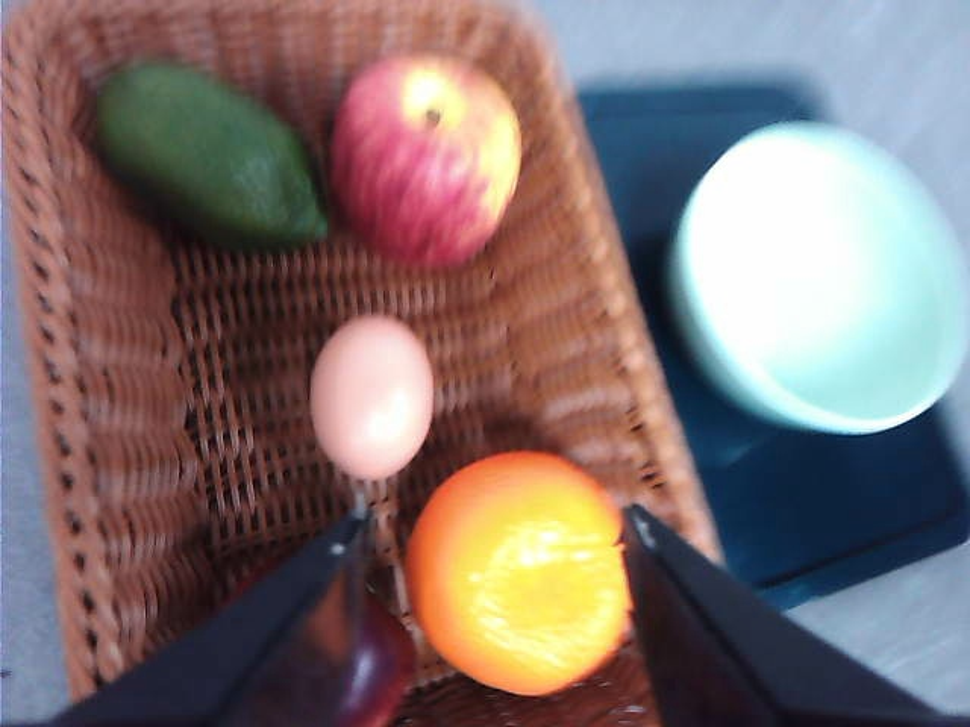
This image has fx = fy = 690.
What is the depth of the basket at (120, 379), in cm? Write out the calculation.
True size ~ 20.1 cm
Edges: (28, 355), (614, 226)
Size in the image = sqrt((614 - 28)**2 + (355 - 226)**2) = 600 px
Depth = focal length * true size / size in the image = 690 * 20.1 / 600 = 23.1 cm
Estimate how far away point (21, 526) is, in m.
0.242
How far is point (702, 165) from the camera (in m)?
0.370
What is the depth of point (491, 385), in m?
0.296
